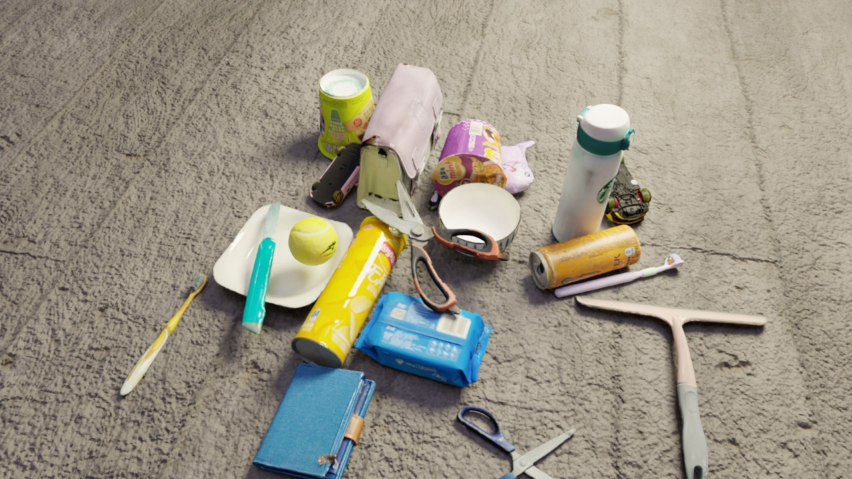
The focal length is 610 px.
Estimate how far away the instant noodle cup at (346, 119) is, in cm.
100.4
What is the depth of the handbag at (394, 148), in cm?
94.6
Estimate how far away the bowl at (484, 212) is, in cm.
88.0
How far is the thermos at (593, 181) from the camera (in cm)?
82.5
